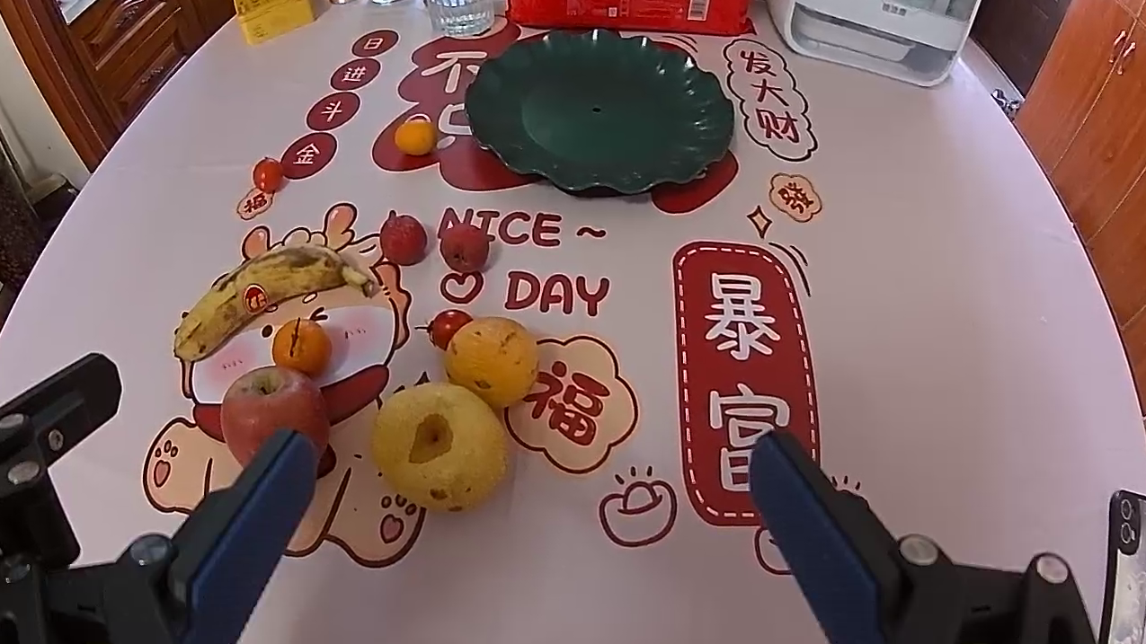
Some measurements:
Does a leftward nudge carry the tiny cherry tomato at (x=268, y=175) away from the centre or toward the centre of the image? away from the centre
Which is nearer to bumping into the top border of the picture: the tiny cherry tomato at (x=268, y=175) or the bumpy yellow apple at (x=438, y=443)? the tiny cherry tomato
When pixel columns are numbered from the right, which object has the smaller column index, the tiny cherry tomato at (x=268, y=175) or the dimpled yellow citrus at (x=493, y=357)? the dimpled yellow citrus
Tearing strips off a print of this image starting at its top, which of the tiny cherry tomato at (x=268, y=175) or the bumpy yellow apple is torn away first? the tiny cherry tomato
If a flash went off at the camera, which object would its light reach first, the tiny cherry tomato at (x=268, y=175) or the dimpled yellow citrus? the dimpled yellow citrus
Moving at the same steady speed straight from the camera, which could the gripper reach first, the bumpy yellow apple or the tiny cherry tomato at (x=268, y=175)? the bumpy yellow apple
